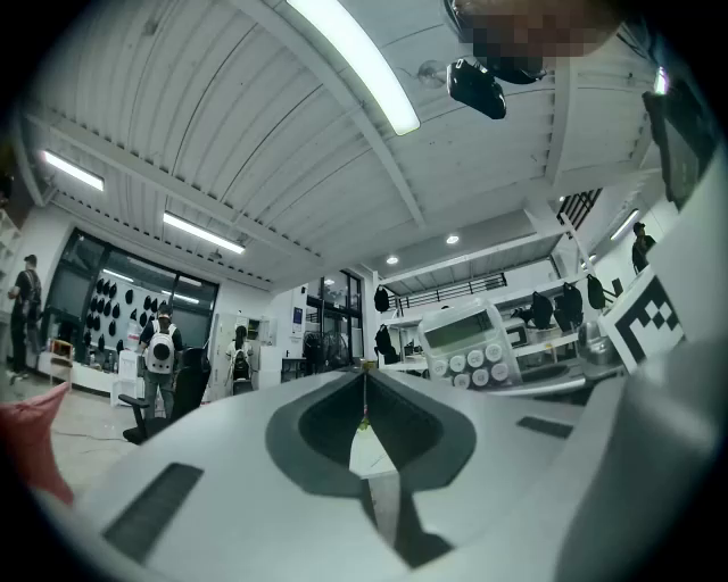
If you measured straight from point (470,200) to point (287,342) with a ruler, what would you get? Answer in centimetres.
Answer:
470.0 cm
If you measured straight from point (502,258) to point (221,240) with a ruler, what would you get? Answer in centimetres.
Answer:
323.1 cm
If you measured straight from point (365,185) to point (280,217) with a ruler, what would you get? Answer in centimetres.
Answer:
122.1 cm
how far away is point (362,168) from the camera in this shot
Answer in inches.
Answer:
62.0 in
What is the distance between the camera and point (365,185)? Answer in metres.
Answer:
1.783 m
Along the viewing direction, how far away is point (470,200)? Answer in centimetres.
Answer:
195.1 cm
